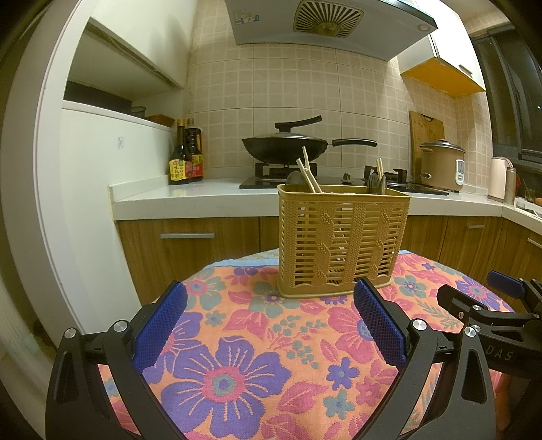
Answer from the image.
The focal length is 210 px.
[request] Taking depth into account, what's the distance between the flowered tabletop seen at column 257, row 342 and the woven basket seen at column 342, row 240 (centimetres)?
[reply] Around 15.8 centimetres.
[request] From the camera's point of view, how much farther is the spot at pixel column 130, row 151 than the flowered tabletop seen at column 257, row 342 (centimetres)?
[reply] Around 30.9 centimetres.
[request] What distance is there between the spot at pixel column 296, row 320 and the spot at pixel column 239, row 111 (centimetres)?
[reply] Around 97.7 centimetres.
